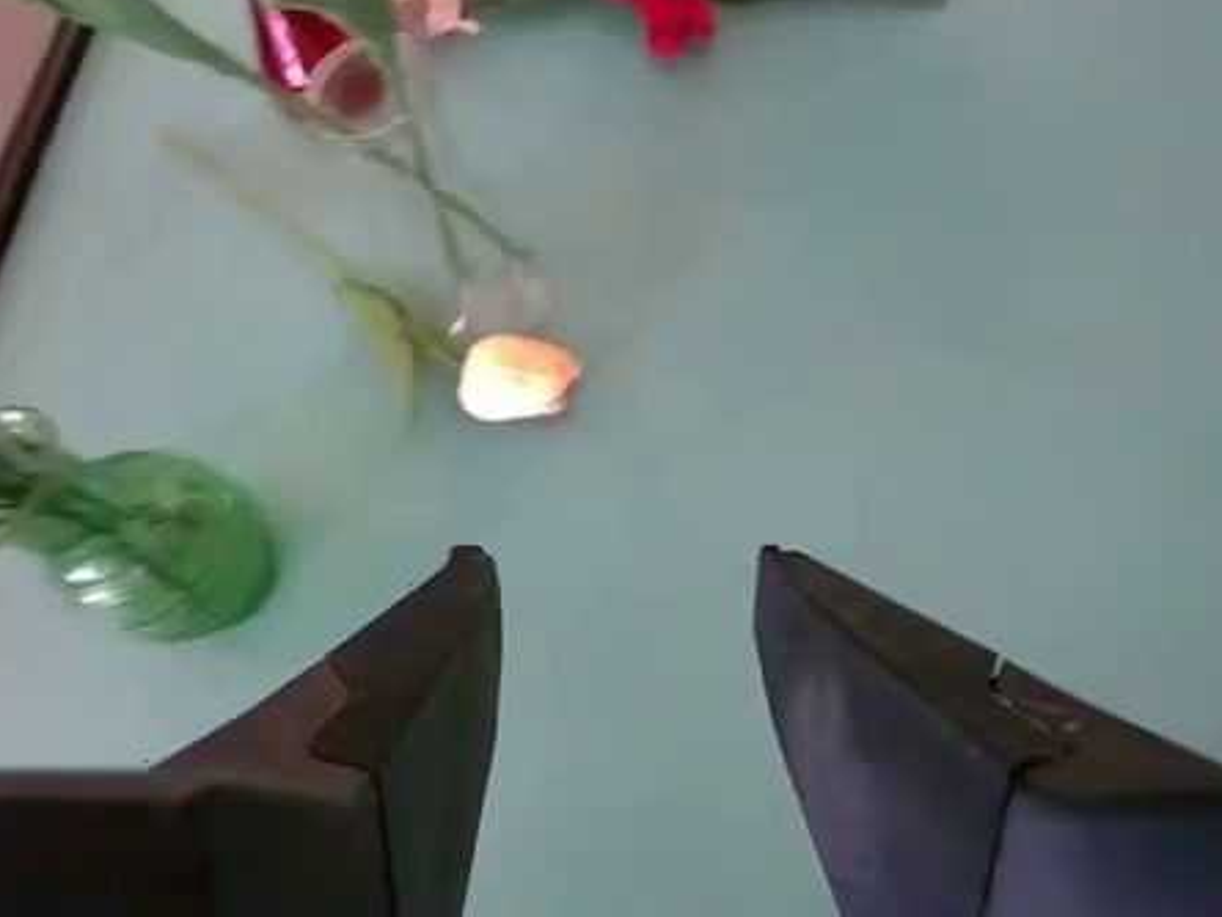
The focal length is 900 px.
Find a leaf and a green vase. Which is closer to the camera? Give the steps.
Leaf: at (375, 312), depth ~ 41.7 cm
Green vase: at (144, 527), depth ~ 32.2 cm
Depths: 32.2 < 41.7
Closer: green vase
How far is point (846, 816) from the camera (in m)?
0.081
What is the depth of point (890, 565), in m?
0.334
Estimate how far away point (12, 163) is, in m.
0.524
